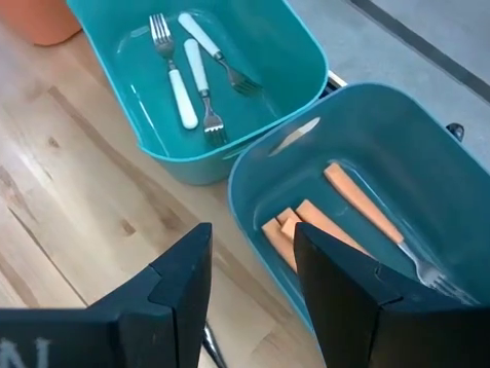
Prompt: Is the tool tip left of the teal bin at pixel (478, 185)? Yes or no?
Response: Yes.

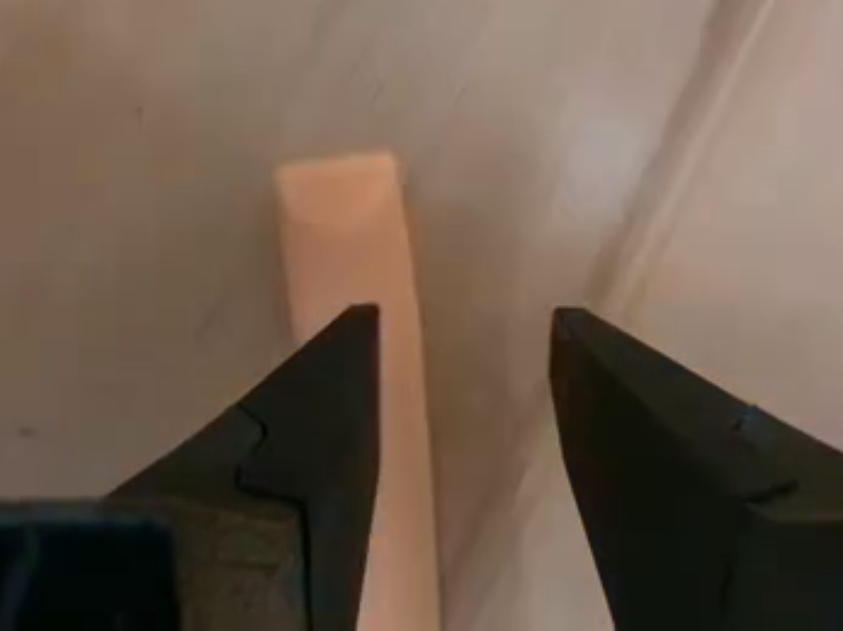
Prompt: Is the tool tip left of the orange fork handle at pixel (338, 212)? Yes or no?
Response: No.

